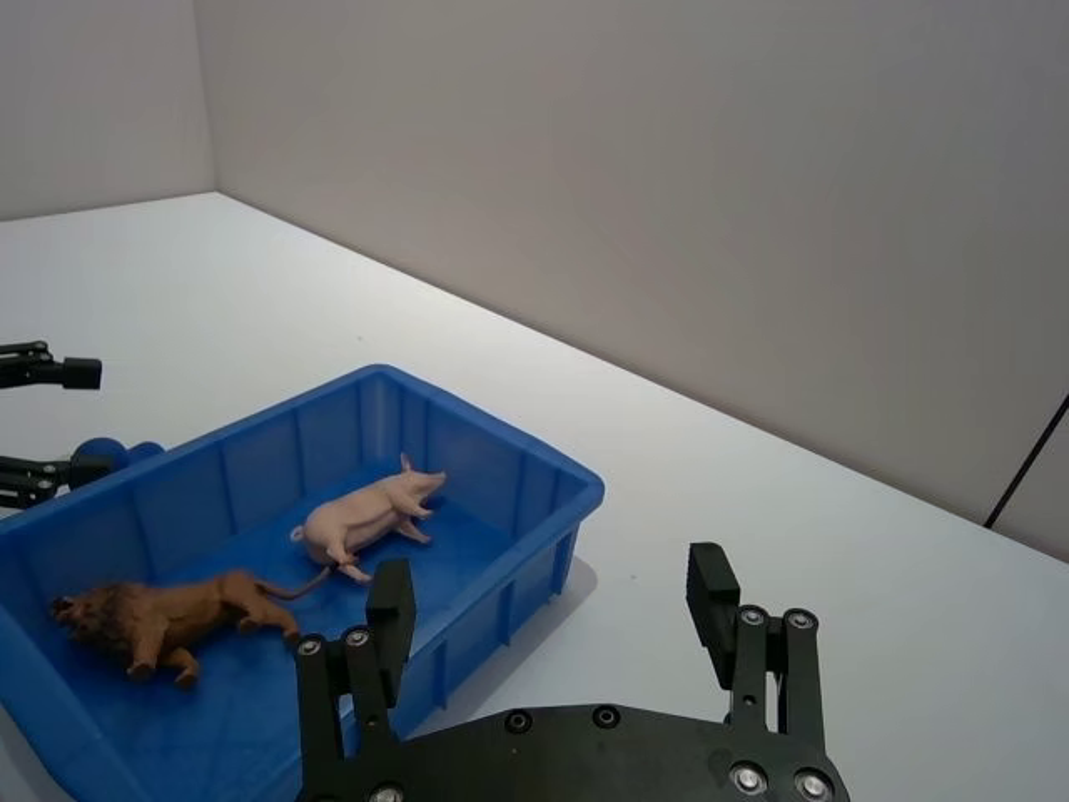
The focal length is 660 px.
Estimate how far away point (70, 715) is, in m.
0.21
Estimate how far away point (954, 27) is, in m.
0.38
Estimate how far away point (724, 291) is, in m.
0.52
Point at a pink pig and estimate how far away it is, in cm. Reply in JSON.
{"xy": [351, 522], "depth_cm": 35.9}
